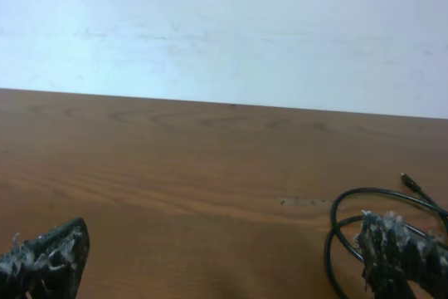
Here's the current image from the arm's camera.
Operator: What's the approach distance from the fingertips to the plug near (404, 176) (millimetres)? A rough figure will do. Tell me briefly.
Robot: About 257 mm, forward only.
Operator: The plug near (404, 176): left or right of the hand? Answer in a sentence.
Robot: That's right.
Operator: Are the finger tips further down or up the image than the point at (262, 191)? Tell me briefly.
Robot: The finger tips are further down in the image.
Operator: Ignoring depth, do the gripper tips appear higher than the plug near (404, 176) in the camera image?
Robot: No.
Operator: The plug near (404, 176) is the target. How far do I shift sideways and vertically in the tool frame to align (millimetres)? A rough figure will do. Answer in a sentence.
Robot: The gripper should go 262 mm right and 122 mm down.
